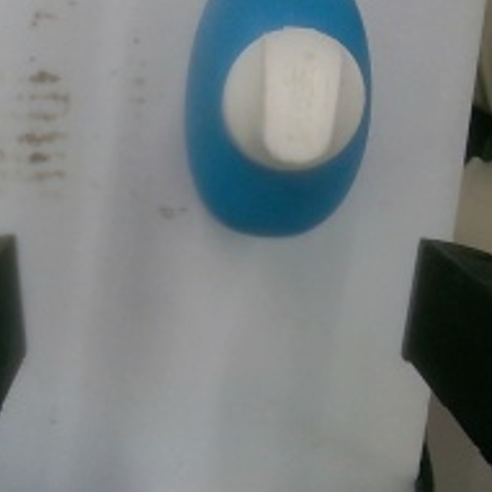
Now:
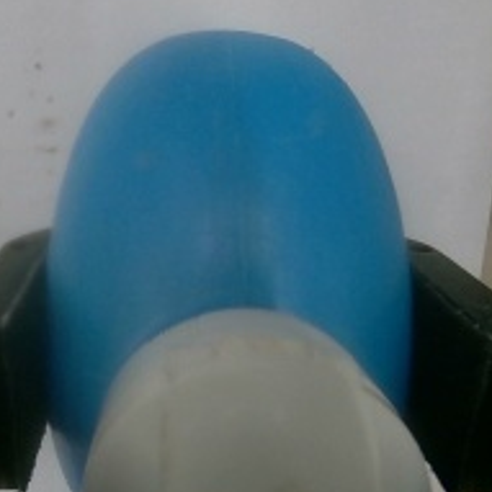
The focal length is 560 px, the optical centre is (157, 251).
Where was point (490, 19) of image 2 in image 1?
[461, 23]
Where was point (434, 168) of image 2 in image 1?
[420, 129]
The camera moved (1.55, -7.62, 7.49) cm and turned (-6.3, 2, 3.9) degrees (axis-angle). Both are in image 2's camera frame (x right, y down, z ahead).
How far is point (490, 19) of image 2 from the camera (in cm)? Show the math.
Same point in image 1: (461, 23)
Lens distortion: small
Without the rotation = (461, 23) rotated by (6.3, -2, -3.9) degrees = (433, -68)
Shift in y = -68 − 19 = -87 px
Pixels from centre = -68 − 251 = -319 px
Depth = (focal length × move down − pixels from centre × move ahead) / shift = (560 × (-7.62) − (-319) × 7.49) / (-87) = (-4267.2 − (-2389.31)) / (-87) = -1877.89 / (-87) = 21.6 cm
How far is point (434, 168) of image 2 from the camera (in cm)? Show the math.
Same point in image 1: (420, 129)
Lens distortion: small
Without the rotation = (420, 129) rotated by (6.3, -2, -3.9) degrees = (393, 48)
Shift in y = 48 − 168 = -120 px
Pixels from centre = 48 − 251 = -203 px
Depth = (focal length × move down − pixels from centre × move ahead) / shift = (560 × (-7.62) − (-203) × 7.49) / (-120) = (-4267.2 − (-1520.47)) / (-120) = -2746.73 / (-120) = 22.9 cm
